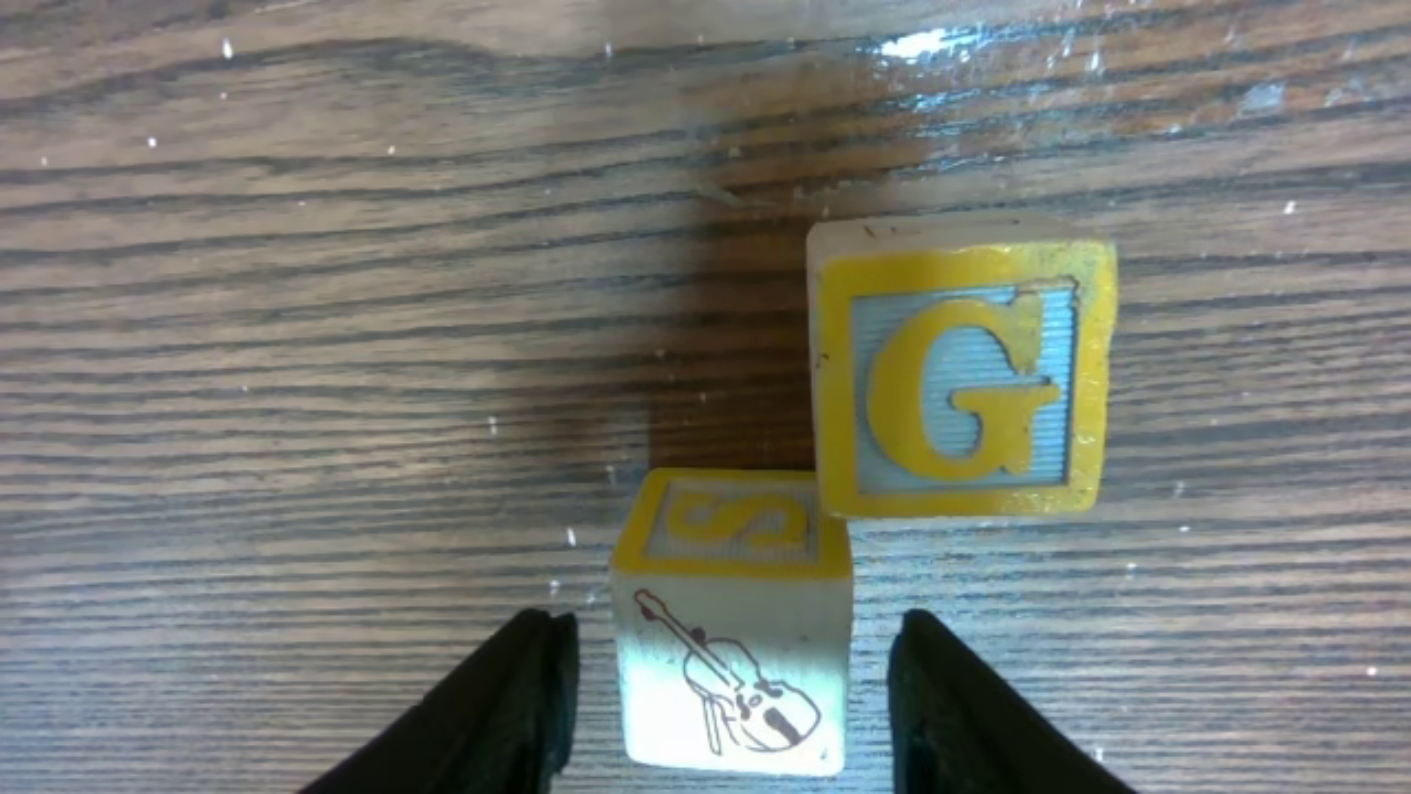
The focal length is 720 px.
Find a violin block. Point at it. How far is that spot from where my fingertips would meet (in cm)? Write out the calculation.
Where the fingertips would meet: pixel (702, 652), depth ≈ 9.5 cm
Violin block: pixel (733, 559), depth ≈ 8.9 cm
Ahead = object depth − fingertip depth = 8.9 − 9.5 = -0.6 cm
Right of the fingertips ≈ 0.4 cm
Down from the fingertips ≈ -1.4 cm
Distance = √(ahead² + right² + down²) = √((-0.6)² + 0.4² + (-1.4)²) = 1.6 cm
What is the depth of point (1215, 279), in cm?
9.6
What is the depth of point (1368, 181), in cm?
9.1
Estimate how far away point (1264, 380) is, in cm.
10.0
